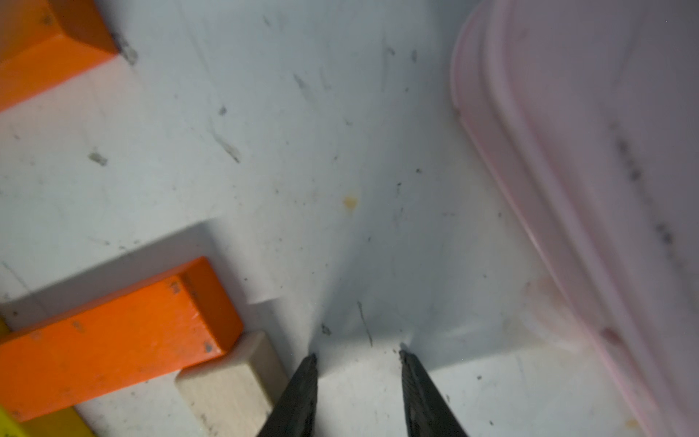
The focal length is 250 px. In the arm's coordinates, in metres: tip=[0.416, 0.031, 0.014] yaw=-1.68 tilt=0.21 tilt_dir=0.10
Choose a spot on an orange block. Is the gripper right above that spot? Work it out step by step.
Orange block: at (168, 323)
Spot straight below the gripper: (353, 366)
Error right in the image ≈ -0.056 m
Error up in the image ≈ 0.026 m
Image right, in the arm's axes = (cos(yaw), sin(yaw)) = (cos(-1.68), sin(-1.68)) = (-0.109, -0.994)
Image up, in the arm's axes = (-sin(yaw), cos(yaw)) = (0.994, -0.109)
Move = error right × image right + error up × image up = -0.056 × (-0.109, -0.994) + 0.026 × (0.994, -0.109) = (0.032, 0.053) m
New position = tip + move = (0.416, 0.031) + (0.032, 0.053) = (0.448, 0.084) m
Distance to move = √(0.032² + 0.053²) = 0.062 m
Lined up (within 0.02 m)? 0.062 ≥ 0.02, so no
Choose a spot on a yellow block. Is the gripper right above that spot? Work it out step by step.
Yellow block: at (62, 424)
Spot straight below the gripper: (353, 366)
Error right in the image ≈ -0.120 m
Error up in the image ≈ -0.026 m
Image right, in the arm's axes = (cos(yaw), sin(yaw)) = (cos(-1.68), sin(-1.68)) = (-0.109, -0.994)
Image up, in the arm's axes = (-sin(yaw), cos(yaw)) = (0.994, -0.109)
Move = error right × image right + error up × image up = -0.120 × (-0.109, -0.994) + (-0.026) × (0.994, -0.109) = (-0.013, 0.122) m
New position = tip + move = (0.416, 0.031) + (-0.013, 0.122) = (0.403, 0.153) m
Distance to move = √((-0.013)² + 0.122²) = 0.123 m
Lined up (within 0.02 m)? 0.123 ≥ 0.02, so no
